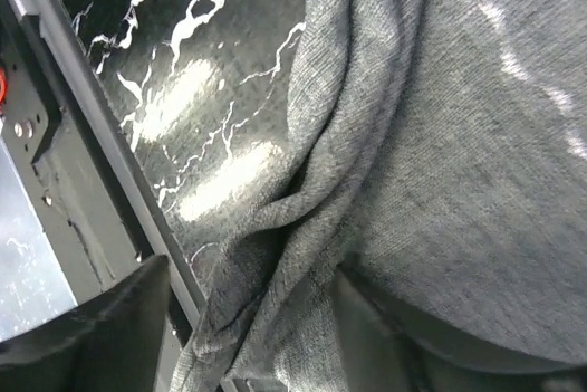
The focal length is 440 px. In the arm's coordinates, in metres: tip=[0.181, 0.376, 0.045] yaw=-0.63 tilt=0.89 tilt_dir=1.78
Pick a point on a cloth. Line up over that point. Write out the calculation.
Cloth: at (441, 170)
Going straight down, the gripper lands at: (245, 268)
Gap right in the image ≈ 0.049 m
Gap up in the image ≈ 0.036 m
Image right, in the arm's axes = (cos(yaw), sin(yaw)) = (cos(-0.63), sin(-0.63)) = (0.808, -0.589)
Image up, in the arm's axes = (-sin(yaw), cos(yaw)) = (0.589, 0.808)
Move = gap right × image right + gap up × image up = 0.049 × (0.808, -0.589) + 0.036 × (0.589, 0.808) = (0.061, 0.000) m
Goal = tip + move = (0.181, 0.376) + (0.061, 0.000) = (0.242, 0.376) m
Distance to move = √(0.061² + 0.000²) = 0.061 m
Lined up before the move (within 0.02 m)? 0.061 ≥ 0.02, so no
